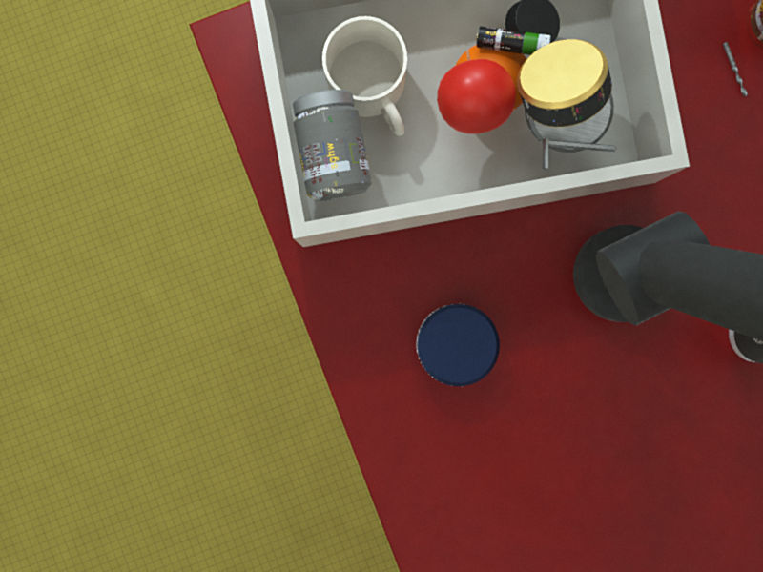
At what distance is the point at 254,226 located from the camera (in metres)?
1.961

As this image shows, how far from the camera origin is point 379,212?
937 mm

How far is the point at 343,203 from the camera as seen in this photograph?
105.5cm

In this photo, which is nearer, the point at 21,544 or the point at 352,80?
the point at 352,80

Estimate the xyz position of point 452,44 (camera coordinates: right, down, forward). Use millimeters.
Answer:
(76, -258, 1059)

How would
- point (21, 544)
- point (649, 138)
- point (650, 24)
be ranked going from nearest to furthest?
point (650, 24)
point (649, 138)
point (21, 544)

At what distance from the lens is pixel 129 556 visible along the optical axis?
1943 millimetres

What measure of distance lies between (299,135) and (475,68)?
0.177 m

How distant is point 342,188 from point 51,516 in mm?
1301

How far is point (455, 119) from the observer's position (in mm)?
932

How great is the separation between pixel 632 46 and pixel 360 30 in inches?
10.87

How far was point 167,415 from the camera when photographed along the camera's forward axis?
1.950m

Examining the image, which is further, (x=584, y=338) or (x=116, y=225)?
(x=116, y=225)

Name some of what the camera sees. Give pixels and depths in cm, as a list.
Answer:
- battery (510,40): 96.5 cm
- can (565,83): 91.6 cm

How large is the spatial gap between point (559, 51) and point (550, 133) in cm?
8.5

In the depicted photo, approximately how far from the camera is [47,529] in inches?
76.55

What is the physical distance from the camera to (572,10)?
106.0cm

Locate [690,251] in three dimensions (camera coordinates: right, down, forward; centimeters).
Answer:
(24.5, -2.8, 78.8)
